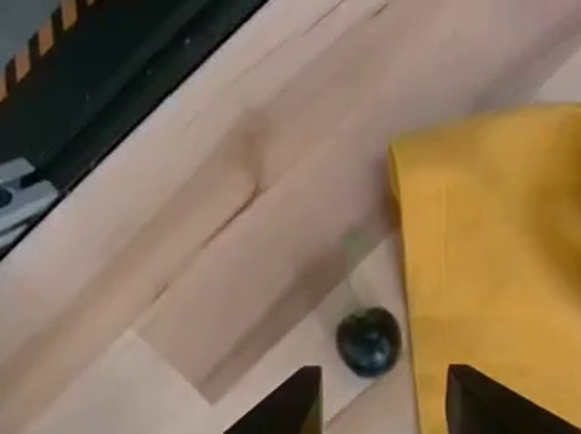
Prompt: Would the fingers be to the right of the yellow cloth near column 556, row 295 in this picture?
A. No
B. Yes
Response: A

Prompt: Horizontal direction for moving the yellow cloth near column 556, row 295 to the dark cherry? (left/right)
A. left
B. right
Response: A

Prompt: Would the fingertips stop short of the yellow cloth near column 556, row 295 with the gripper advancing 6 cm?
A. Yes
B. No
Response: A

